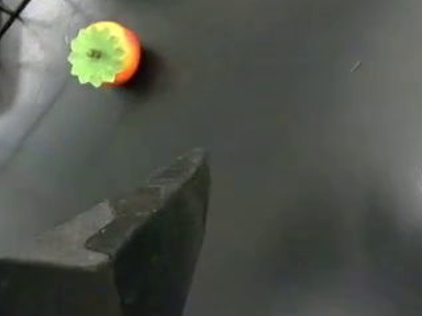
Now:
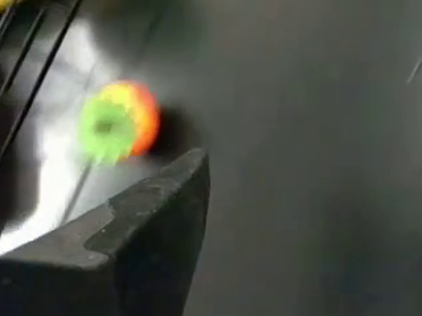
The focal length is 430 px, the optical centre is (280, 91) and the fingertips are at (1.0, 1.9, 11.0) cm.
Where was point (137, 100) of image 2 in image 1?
[126, 39]
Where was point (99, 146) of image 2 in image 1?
[86, 69]
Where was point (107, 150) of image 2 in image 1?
[92, 75]
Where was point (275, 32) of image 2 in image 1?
[254, 6]
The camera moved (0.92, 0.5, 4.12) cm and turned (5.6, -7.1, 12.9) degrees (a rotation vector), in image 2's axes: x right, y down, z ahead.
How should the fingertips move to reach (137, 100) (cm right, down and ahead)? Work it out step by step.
Match in image 1: (126, 39)
Lens distortion: small
Corrected for the turn = (126, 39) rotated by (-5.6, 7.1, -12.9) degrees = (181, 110)
Disparity in x = 181 - 137 = 44 px
Pixels from centre = 181 - 280 = -99 px
Depth = (focal length * move right - pixels from centre * move ahead) / disparity = (430 * 0.92 - (-99) * 4.12) / 44 = (395.6 - (-407.88)) / 44 = 803.48 / 44 = 18.3 cm
Right of the camera = (x - centre x) * depth / focal length = (137 - 280) * 18.3 / 430 = -6.1 cm
Down from the camera = (y - centre y) * depth / focal length = (100 - 91) * 18.3 / 430 = 0.4 cm
Offset = (right, down, depth) - fingertips = (-6.1, 0.4, 18.3) - (1.0, 1.9, 11.0) = (-7.1, -1.5, 7.3) cm
Between the fingers? no
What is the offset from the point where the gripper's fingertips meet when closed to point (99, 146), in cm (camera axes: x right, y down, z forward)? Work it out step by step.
Match in image 1: (86, 69)
Lens distortion: small
Corrected for the turn = (86, 69) rotated by (-5.6, 7.1, -12.9) degrees = (151, 147)
Disparity in x = 151 - 99 = 52 px
Pixels from centre = 151 - 280 = -129 px
Depth = (focal length * move right - pixels from centre * move ahead) / disparity = (430 * 0.92 - (-129) * 4.12) / 52 = (395.6 - (-531.48)) / 52 = 927.08 / 52 = 17.8 cm
Right of the camera = (x - centre x) * depth / focal length = (99 - 280) * 17.8 / 430 = -7.5 cm
Down from the camera = (y - centre y) * depth / focal length = (146 - 91) * 17.8 / 430 = 2.3 cm
Offset = (right, down, depth) - fingertips = (-7.5, 2.3, 17.8) - (1.0, 1.9, 11.0) = (-8.5, 0.4, 6.8) cm
Between the fingers? no
